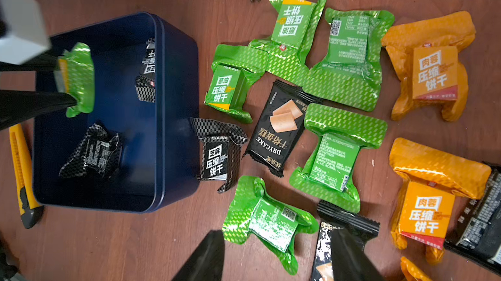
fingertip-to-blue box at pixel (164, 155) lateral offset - 11.1 cm to the left
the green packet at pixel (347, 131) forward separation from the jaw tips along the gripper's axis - 10.7 cm
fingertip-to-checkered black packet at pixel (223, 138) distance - 14.5 cm
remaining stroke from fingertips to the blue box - 10.5 cm
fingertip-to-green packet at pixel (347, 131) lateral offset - 5.8 cm to the right
